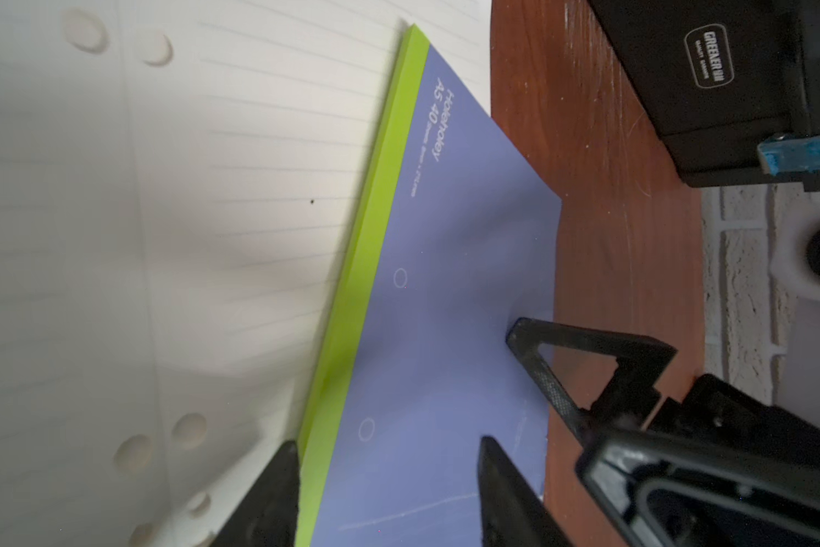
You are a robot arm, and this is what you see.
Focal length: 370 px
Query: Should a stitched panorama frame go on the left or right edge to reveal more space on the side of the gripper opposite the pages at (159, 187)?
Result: right
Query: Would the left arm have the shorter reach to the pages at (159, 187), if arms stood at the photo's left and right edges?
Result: yes
